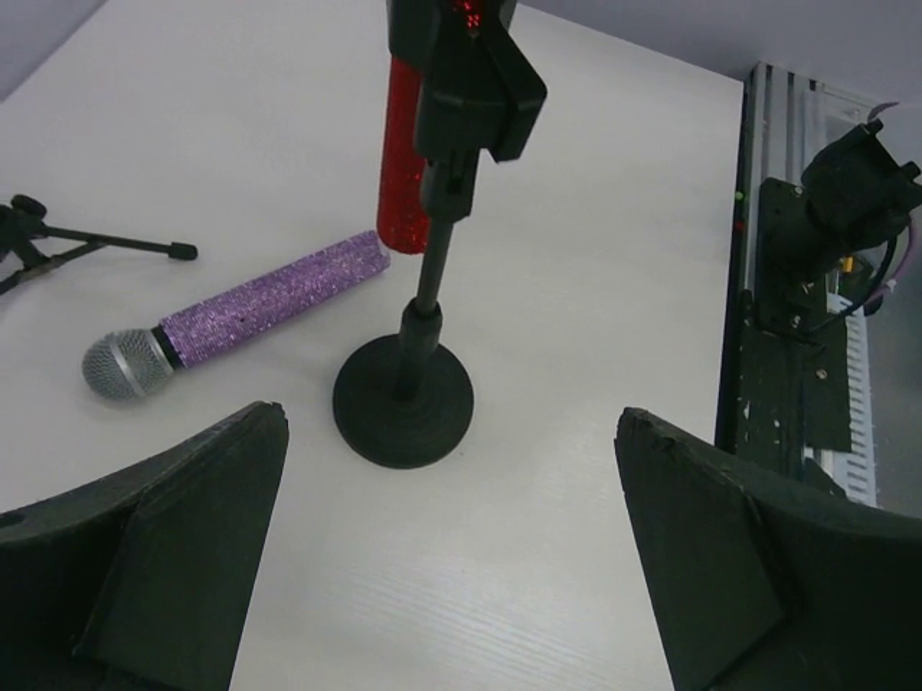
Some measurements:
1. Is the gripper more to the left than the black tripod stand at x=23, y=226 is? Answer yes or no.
no
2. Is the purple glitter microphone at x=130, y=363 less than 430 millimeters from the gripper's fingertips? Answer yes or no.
yes
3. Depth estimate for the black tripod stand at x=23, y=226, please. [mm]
396 millimeters
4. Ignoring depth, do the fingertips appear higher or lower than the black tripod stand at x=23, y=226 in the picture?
lower
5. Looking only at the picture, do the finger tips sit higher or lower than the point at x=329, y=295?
lower
